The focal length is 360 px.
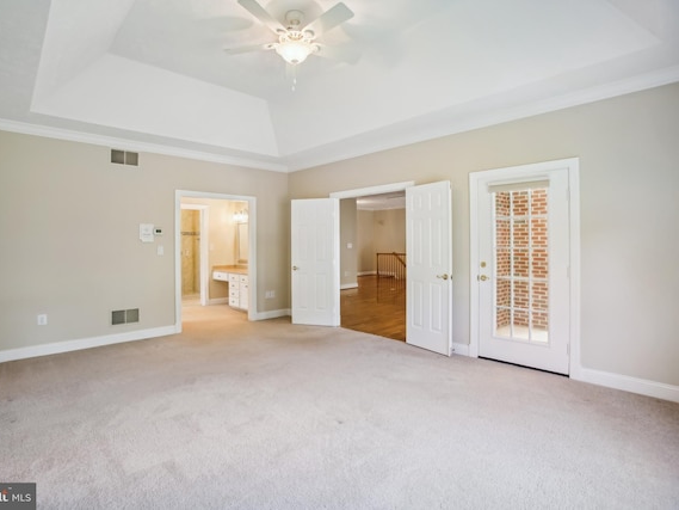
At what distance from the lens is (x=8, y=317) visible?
13.5 ft

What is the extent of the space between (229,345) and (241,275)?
250 cm

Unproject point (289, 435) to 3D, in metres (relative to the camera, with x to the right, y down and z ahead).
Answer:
(-0.35, 1.26, 2.49)

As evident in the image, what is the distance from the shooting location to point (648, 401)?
9.93 feet

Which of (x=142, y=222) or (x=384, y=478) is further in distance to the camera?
(x=142, y=222)

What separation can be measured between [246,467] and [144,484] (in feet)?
1.79

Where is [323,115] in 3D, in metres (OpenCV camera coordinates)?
(-0.21, -1.88, 4.81)

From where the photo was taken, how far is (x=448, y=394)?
3186mm

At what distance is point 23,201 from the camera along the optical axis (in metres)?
4.19

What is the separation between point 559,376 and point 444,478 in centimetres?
223

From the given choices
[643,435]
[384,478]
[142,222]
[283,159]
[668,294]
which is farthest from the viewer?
[283,159]

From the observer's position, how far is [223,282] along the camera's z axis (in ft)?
27.1

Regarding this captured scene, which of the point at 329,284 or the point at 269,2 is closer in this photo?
the point at 269,2

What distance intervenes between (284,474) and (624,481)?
191cm

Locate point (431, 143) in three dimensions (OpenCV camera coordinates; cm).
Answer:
(118, -142, 461)

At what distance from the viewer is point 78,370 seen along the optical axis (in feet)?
12.4

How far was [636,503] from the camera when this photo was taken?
1.85 m

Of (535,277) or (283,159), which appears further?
(283,159)

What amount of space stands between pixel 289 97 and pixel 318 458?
4.26 meters

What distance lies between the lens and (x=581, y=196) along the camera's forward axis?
11.4 feet

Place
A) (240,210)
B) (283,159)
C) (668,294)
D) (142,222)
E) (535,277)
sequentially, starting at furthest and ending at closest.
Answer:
1. (240,210)
2. (283,159)
3. (142,222)
4. (535,277)
5. (668,294)

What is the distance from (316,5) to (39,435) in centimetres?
378

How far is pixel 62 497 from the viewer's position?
6.10 ft
